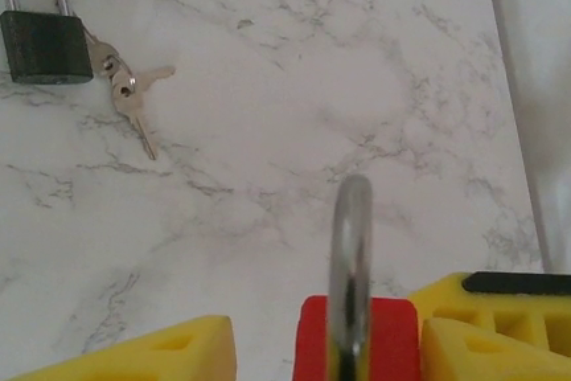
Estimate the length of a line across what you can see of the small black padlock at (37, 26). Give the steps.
True size ≈ 3.1 cm
Opposite edges: (3, 34), (78, 18)
Apparent size = √((78 − 3)² + (34 − 18)²) = 77 px
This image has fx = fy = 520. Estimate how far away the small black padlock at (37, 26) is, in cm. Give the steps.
Depth = focal length × true size ÷ apparent size = 520 × 3.1 ÷ 77 = 20.9 cm
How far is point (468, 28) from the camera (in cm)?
57.2
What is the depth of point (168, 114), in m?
0.268
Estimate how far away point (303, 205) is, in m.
0.331
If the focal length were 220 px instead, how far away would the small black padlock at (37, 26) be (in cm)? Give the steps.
Depth = focal length × true size ÷ apparent size = 220 × 3.1 ÷ 77 = 8.9 cm
